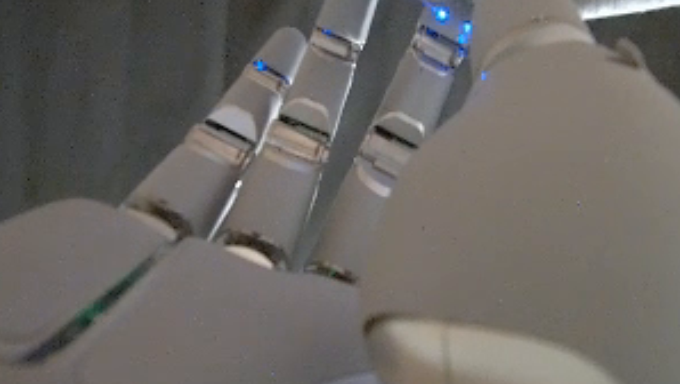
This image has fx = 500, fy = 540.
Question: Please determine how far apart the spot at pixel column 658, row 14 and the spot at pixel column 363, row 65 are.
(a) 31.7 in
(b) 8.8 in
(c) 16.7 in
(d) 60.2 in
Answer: (c) 16.7 in

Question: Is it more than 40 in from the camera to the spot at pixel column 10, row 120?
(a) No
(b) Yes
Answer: (a) No

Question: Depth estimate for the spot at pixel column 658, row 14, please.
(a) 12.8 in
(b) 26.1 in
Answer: (b) 26.1 in

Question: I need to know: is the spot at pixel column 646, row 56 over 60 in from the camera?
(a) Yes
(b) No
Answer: (b) No

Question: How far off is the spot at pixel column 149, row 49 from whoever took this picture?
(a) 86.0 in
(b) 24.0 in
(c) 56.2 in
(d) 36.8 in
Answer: (b) 24.0 in

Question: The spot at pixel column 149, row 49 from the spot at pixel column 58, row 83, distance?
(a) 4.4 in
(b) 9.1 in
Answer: (a) 4.4 in

